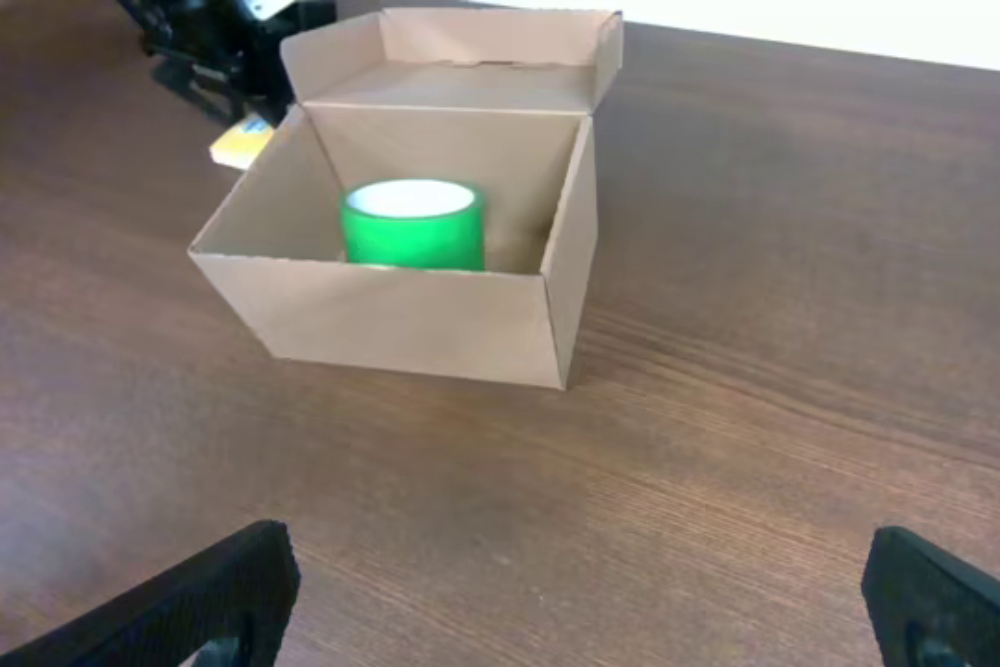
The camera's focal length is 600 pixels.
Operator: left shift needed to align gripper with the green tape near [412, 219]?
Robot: Yes
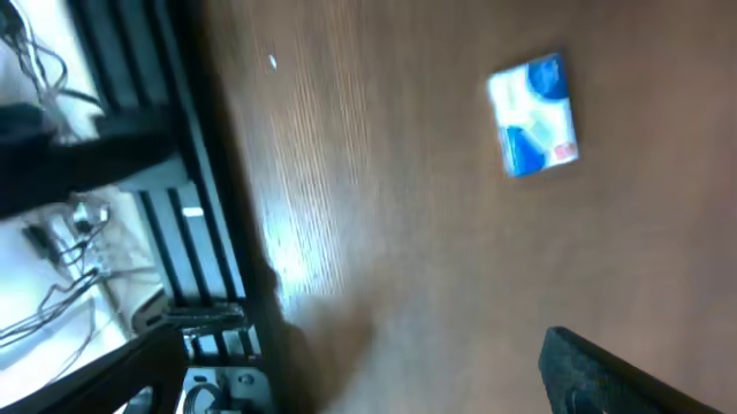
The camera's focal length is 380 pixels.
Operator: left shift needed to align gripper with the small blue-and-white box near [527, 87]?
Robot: No
